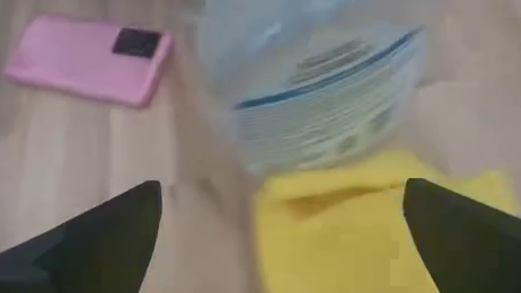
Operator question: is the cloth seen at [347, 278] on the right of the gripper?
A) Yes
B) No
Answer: A
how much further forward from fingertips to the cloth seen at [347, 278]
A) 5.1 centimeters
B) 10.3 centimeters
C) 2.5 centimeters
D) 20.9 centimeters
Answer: A
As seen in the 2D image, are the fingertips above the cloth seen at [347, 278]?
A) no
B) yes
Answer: B
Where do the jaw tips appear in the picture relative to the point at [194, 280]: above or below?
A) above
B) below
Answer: A
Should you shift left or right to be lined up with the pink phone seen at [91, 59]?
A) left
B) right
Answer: A
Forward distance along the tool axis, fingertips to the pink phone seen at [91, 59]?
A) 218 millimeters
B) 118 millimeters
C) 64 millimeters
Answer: A
